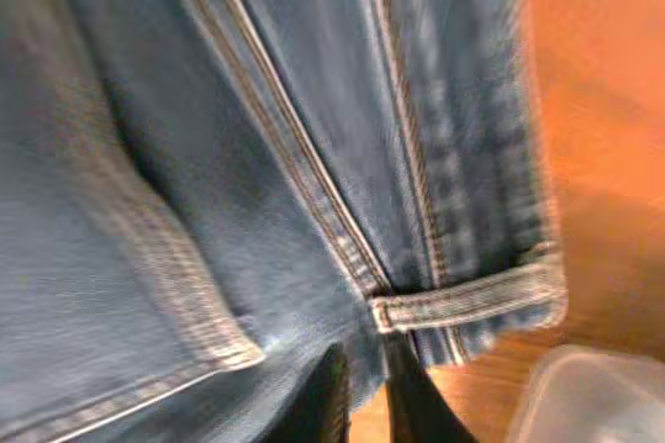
(1) What's the approach-axis offset to the dark blue jeans at 223,183 from the fingertips?
Solution: 75 millimeters
(2) What advance is still needed to bring the fingertips level with the container at 631,393?
Solution: 84 millimeters
(3) Lateral offset, tool tip to the container at 631,393?
Solution: 143 millimeters right
(4) teleop check: sideways distance from claw to the dark blue jeans at 223,183?
Solution: 57 millimeters left
